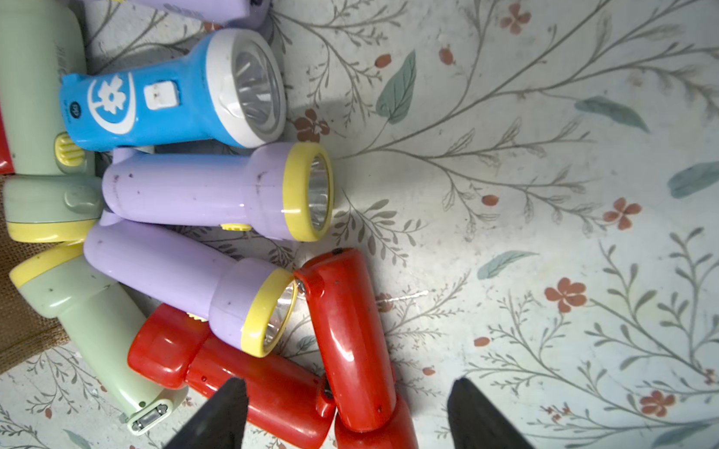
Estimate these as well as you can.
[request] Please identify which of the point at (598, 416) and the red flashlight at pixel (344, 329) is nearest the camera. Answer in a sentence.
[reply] Of the red flashlight at pixel (344, 329) and the point at (598, 416), the one nearer the lens is the red flashlight at pixel (344, 329).
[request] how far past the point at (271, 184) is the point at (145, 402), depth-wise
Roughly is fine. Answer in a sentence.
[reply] Relative to the point at (271, 184), the point at (145, 402) is further back by 6 centimeters.
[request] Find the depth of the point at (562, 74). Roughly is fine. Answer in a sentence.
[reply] Relative to the camera, the point at (562, 74) sits at a depth of 14 centimeters.
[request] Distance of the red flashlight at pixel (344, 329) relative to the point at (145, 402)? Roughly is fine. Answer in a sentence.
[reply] distance from the point at (145, 402) to the red flashlight at pixel (344, 329) is roughly 15 centimeters
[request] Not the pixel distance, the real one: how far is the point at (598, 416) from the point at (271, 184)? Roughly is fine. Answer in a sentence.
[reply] The vector from the point at (598, 416) to the point at (271, 184) has a length of 22 centimeters.
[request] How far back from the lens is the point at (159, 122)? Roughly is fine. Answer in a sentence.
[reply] In camera coordinates, the point at (159, 122) has a depth of 14 centimeters.
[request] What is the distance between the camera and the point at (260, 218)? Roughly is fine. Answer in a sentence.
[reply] The range from the camera to the point at (260, 218) is 13 centimeters.
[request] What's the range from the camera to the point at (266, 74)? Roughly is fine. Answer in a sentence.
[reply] Along the camera's viewing axis, the point at (266, 74) is 14 centimeters out.
